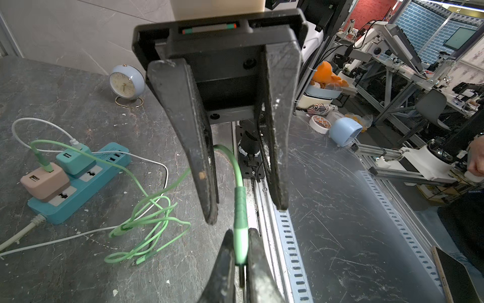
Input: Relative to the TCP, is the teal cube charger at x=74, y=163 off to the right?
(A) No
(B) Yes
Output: (A)
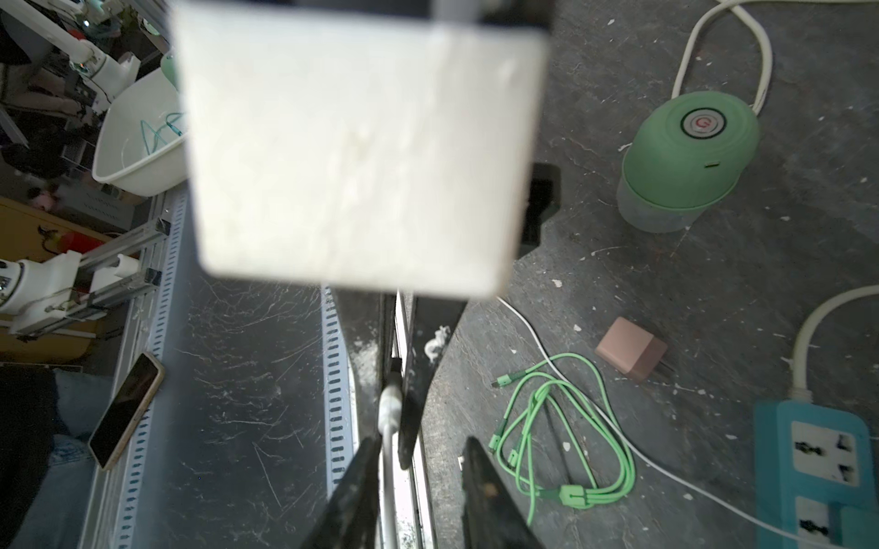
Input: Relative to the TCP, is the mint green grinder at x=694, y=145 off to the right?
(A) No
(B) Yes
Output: (B)
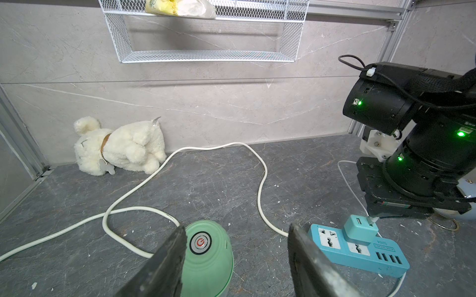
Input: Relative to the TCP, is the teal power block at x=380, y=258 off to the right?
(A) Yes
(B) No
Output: (A)
